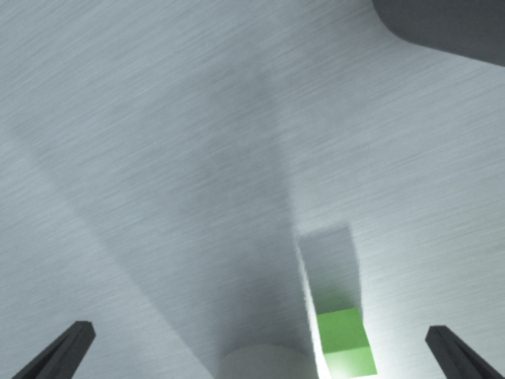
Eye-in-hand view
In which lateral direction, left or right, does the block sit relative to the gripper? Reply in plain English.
Right!
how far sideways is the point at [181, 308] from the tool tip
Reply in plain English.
Approximately 4.0cm to the left.
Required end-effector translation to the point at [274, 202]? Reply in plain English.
Estimate: 0.6cm to the right, 2.6cm up and 4.1cm forward.
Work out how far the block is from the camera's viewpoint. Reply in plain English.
About 12.9cm.
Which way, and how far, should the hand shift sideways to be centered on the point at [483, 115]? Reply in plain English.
Something like 7.8cm to the right.
